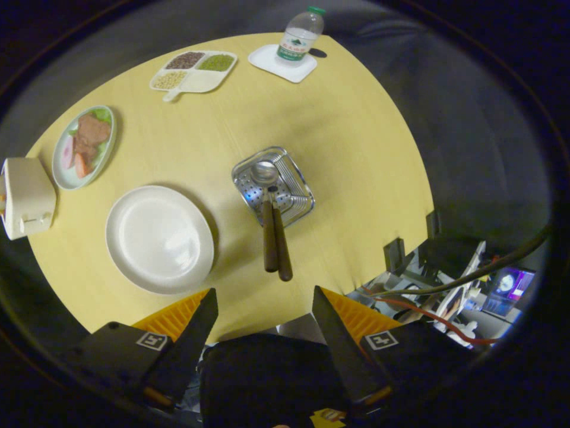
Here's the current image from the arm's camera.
depth of the table near (350,148)
A. 57 cm
B. 36 cm
B
Depth of the spot at (322,214) from the viewer?
A. 35 cm
B. 76 cm
A
What distance separates the spot at (234,112) from the camera?
A. 17 cm
B. 53 cm
C. 10 cm
D. 30 cm
D
Looking at this photo, is the spot at (171,349) or the spot at (183,262) farther from where the picture was taken?
A. the spot at (183,262)
B. the spot at (171,349)
A
Which is closest to the camera between the spot at (133,159) and the spot at (394,143)?
A. the spot at (133,159)
B. the spot at (394,143)
A
